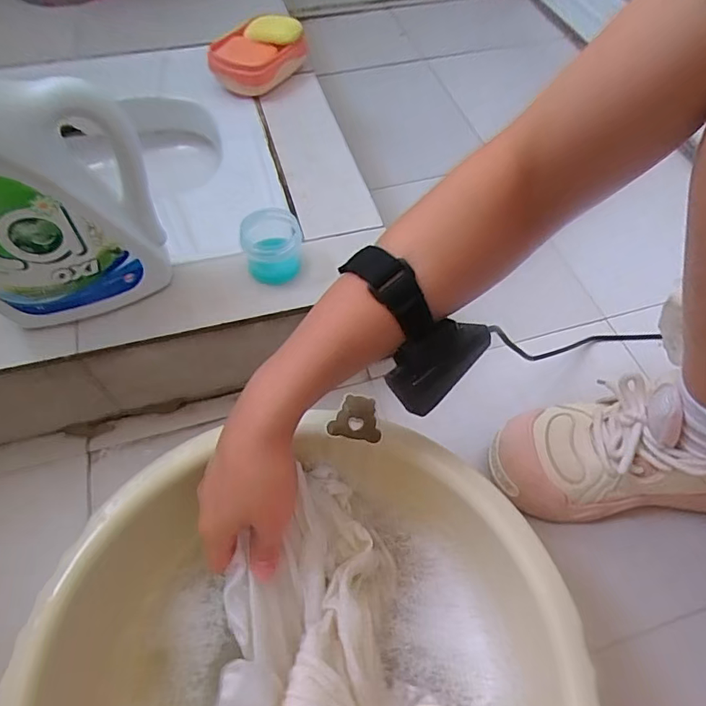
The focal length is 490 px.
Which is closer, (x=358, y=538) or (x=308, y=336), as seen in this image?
(x=308, y=336)

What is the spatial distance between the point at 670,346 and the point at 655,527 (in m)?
0.174

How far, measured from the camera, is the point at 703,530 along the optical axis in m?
0.470

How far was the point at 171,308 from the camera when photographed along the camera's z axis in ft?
1.452

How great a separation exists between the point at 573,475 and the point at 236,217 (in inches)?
16.38

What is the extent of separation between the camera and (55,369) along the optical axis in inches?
17.02

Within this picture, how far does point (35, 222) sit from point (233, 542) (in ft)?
0.861

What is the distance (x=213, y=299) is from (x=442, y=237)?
25.1 centimetres

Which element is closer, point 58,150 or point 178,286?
point 58,150

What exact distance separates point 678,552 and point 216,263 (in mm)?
517

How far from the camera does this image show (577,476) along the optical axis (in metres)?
0.441

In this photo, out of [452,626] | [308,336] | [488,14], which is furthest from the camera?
[488,14]

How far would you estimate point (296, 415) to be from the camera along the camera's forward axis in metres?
0.284

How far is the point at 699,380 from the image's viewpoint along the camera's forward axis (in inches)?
13.32

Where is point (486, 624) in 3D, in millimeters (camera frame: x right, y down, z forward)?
(103, 209, 382)

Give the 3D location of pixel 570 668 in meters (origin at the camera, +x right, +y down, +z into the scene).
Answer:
(0.130, 0.188, 0.295)

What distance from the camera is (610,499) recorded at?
0.448m

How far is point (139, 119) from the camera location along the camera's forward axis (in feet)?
2.153

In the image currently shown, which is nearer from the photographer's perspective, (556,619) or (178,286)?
(556,619)

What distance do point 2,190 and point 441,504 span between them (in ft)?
1.291

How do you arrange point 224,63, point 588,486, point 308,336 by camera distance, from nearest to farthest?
point 308,336 → point 588,486 → point 224,63

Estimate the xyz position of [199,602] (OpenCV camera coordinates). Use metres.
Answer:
(-0.120, 0.195, 0.387)

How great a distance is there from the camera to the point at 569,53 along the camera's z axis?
1032 mm
